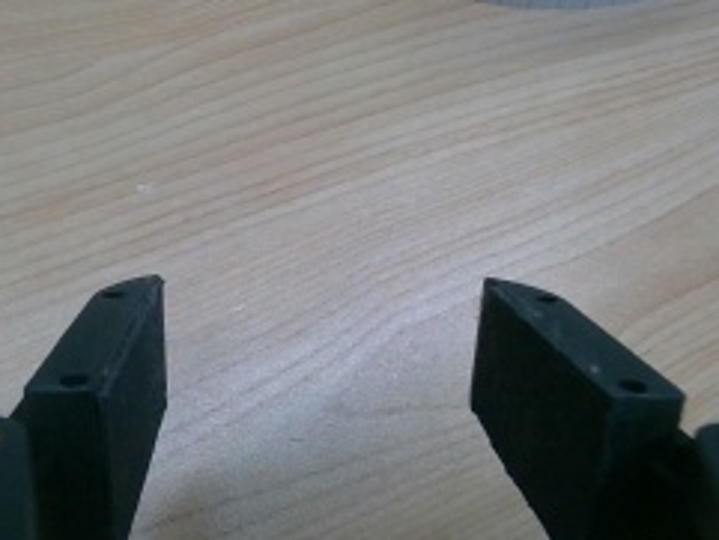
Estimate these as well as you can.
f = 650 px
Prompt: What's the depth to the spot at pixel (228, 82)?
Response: ~7.5 inches.

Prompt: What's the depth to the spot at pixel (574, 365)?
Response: ~3.1 inches.

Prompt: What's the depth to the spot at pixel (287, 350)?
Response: ~5.4 inches.

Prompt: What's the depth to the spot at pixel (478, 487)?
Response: ~5.0 inches.

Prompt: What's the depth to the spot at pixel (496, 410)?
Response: ~3.8 inches.

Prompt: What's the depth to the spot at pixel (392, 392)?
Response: ~5.4 inches.

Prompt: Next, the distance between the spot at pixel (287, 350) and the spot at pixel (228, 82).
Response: ~3.7 inches.

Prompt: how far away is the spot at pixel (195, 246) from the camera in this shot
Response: ~6.0 inches.

